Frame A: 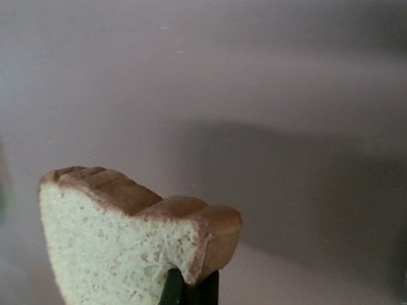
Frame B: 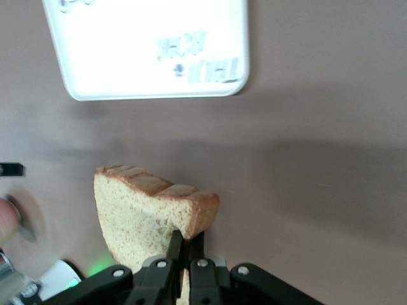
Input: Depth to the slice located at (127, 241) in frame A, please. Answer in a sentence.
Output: The slice located at (127, 241) in frame A sits 17.3cm from the camera.
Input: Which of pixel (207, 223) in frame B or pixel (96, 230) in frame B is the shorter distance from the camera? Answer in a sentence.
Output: In the comparison between pixel (207, 223) in frame B and pixel (96, 230) in frame B, the closer to the camera is pixel (207, 223) in frame B.
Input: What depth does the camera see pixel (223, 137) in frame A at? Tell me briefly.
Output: The depth of pixel (223, 137) in frame A is 33.7cm.
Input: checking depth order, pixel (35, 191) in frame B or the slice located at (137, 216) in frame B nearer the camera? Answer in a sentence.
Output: Between pixel (35, 191) in frame B and the slice located at (137, 216) in frame B, the one closer to the camera is the slice located at (137, 216) in frame B.
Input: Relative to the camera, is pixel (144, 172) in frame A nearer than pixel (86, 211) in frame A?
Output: No
